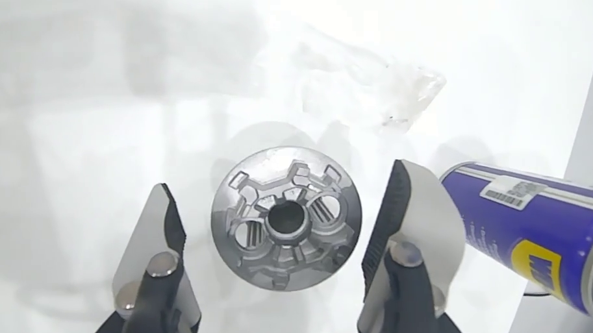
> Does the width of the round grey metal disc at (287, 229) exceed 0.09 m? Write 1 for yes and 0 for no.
0
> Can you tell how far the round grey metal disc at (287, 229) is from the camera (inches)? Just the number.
4.5
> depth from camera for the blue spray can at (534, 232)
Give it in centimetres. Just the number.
11.6
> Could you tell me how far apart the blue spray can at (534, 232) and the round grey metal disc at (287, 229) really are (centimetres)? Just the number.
9.4
